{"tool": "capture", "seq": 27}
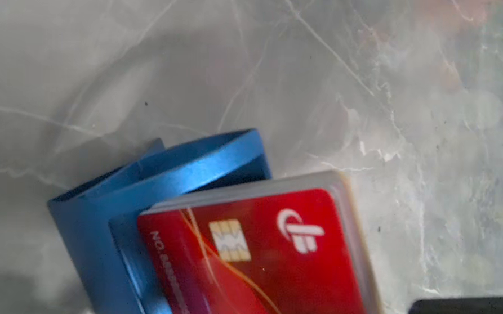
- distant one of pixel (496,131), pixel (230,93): Pixel (496,131)
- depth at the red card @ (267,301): 3.8 inches
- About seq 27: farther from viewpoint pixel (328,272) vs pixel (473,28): Pixel (473,28)
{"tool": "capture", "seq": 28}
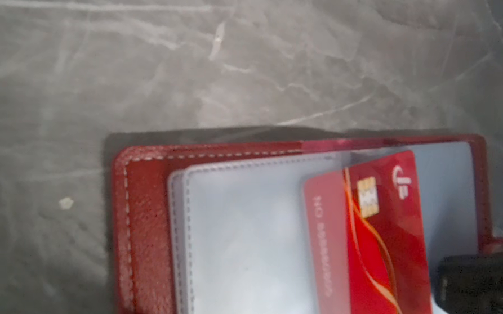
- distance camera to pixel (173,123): 3.9 inches
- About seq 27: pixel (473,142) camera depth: 14.1 inches
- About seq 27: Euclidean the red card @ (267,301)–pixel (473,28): 13.9 inches
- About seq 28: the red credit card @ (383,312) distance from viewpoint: 5.1 inches
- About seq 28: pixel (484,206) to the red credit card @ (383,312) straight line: 2.7 inches
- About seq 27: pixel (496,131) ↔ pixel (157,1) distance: 14.7 inches
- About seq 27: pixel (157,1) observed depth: 5.1 inches
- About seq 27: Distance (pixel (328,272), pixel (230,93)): 3.3 inches
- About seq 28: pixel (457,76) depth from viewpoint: 7.1 inches
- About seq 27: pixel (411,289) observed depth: 10.4 inches
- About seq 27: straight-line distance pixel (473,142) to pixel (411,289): 6.0 inches
